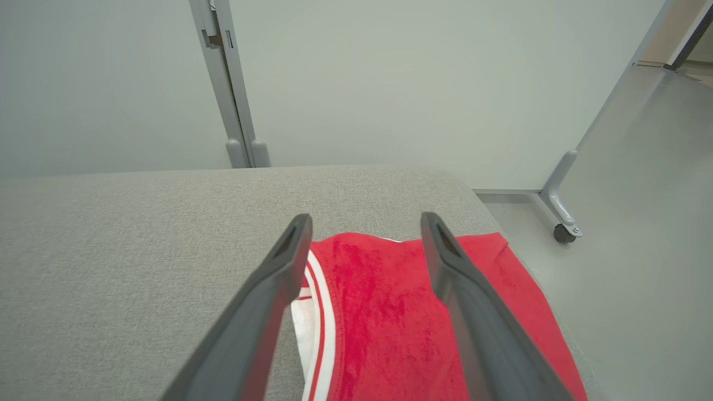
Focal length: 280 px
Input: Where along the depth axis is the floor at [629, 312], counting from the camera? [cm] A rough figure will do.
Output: 68
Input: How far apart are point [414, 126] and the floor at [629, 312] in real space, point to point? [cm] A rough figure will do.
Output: 75
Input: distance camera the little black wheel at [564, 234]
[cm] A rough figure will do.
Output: 86
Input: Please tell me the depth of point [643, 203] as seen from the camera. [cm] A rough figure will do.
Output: 96
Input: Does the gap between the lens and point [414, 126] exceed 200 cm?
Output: No.
